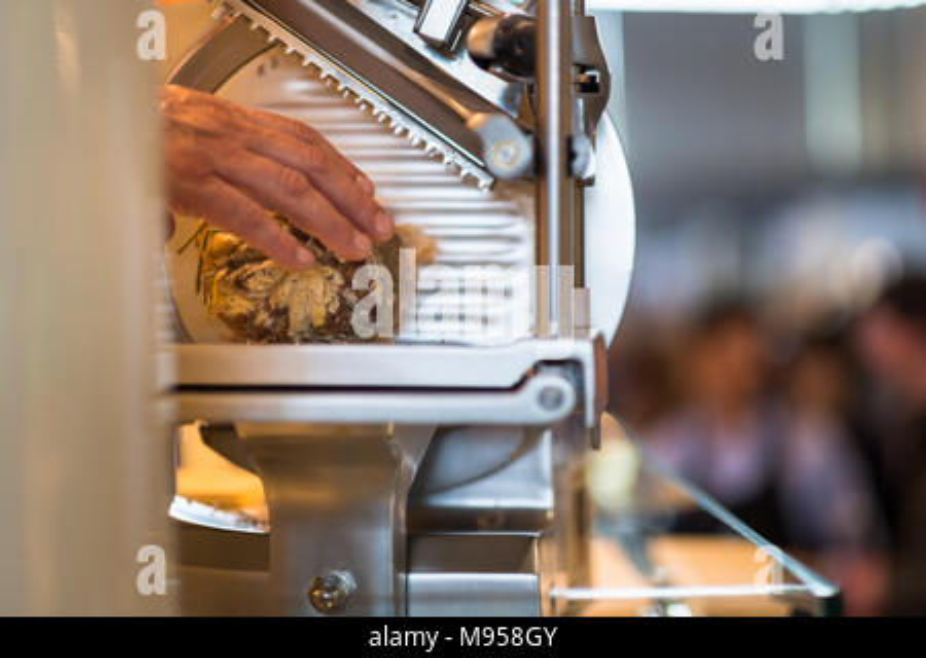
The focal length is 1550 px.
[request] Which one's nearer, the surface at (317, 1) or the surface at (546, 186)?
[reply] The surface at (546, 186)
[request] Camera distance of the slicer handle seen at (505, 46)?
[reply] 110.9 cm
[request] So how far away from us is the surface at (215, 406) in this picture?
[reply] 101.9 cm
